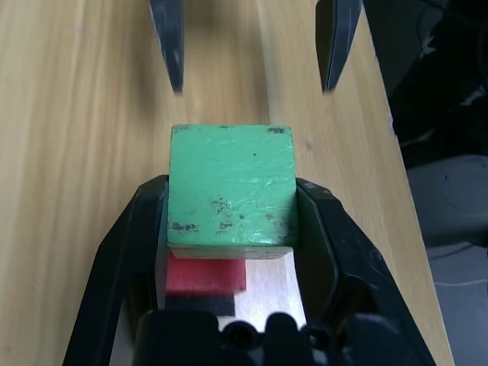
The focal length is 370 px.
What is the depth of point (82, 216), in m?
0.23
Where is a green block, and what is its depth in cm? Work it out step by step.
Position in the image: (231, 173)
Edge pixels: (169, 191), (295, 191)
Span in pixels = 295 − 169 = 126 px
Real span ≈ 3.8 cm
Depth = focal length × real span ÷ span in pixels = 370 × 3.8 ÷ 126 = 11.2 cm
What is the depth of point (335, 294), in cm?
8.0
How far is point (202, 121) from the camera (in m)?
0.26
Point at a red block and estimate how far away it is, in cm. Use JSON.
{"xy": [190, 276], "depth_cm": 17.7}
